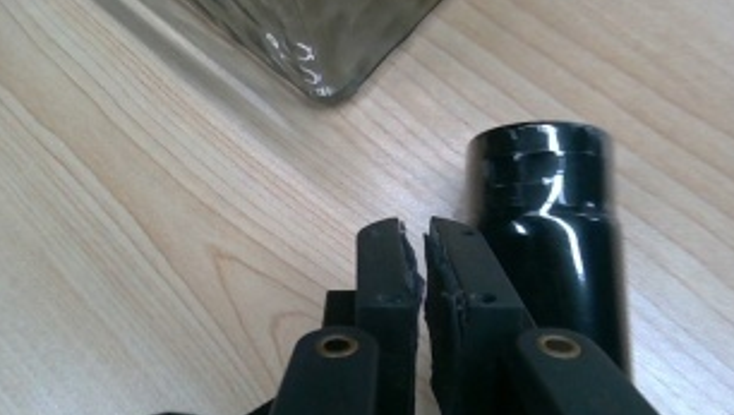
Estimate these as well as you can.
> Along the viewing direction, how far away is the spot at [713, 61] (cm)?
16.8
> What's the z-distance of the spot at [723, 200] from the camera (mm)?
154
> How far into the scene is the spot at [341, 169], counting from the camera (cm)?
17.1
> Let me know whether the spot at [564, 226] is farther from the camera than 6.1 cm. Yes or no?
Yes
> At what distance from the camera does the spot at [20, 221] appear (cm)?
17.8
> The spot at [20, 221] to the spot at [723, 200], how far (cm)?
22.6
